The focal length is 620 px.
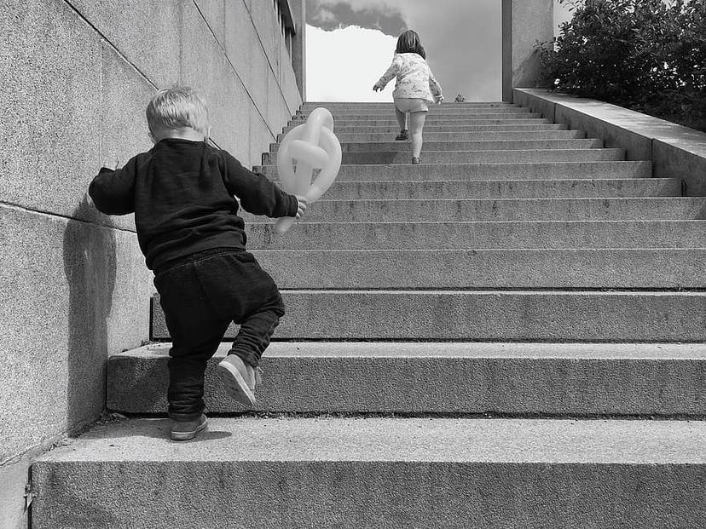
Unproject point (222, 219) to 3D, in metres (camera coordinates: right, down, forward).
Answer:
(-0.52, -0.18, 2.46)

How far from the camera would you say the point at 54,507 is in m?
2.19

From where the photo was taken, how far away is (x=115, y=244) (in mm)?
2859

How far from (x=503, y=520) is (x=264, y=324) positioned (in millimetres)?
1140

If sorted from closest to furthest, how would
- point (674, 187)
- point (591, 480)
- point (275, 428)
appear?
1. point (591, 480)
2. point (275, 428)
3. point (674, 187)

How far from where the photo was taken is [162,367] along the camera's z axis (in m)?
2.76

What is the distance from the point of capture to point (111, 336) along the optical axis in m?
2.82

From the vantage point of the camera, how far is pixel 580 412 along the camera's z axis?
2.75 meters

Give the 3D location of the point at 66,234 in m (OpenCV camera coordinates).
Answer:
(-1.11, -0.12, 2.38)

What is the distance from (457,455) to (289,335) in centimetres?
136

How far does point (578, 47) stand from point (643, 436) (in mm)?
8309

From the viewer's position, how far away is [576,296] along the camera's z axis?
3.27 meters

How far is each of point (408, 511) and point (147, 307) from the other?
1.81 metres

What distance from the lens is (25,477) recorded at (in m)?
2.13

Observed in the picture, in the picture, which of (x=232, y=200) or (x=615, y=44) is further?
(x=615, y=44)

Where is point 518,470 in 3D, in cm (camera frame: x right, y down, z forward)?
(58, 72, 216)

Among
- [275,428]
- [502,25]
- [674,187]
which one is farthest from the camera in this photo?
[502,25]

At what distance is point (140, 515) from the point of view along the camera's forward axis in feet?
7.25

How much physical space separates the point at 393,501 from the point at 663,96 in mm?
8008

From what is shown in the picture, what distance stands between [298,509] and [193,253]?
1030 mm

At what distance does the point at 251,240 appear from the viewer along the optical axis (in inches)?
170

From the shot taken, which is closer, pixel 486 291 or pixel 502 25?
pixel 486 291

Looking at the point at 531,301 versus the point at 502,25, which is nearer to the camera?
the point at 531,301
